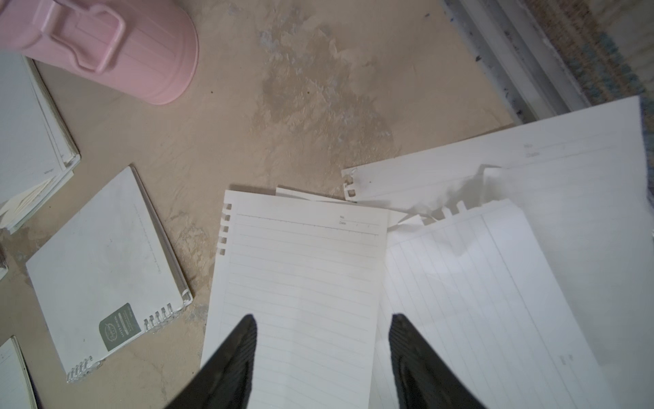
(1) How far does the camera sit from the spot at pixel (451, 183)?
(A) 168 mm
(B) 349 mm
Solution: A
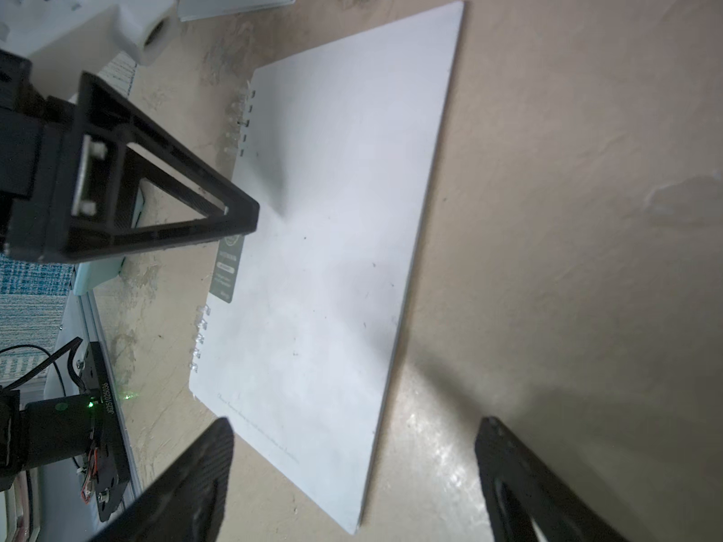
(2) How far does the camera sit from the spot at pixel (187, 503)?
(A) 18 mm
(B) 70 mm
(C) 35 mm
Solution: B
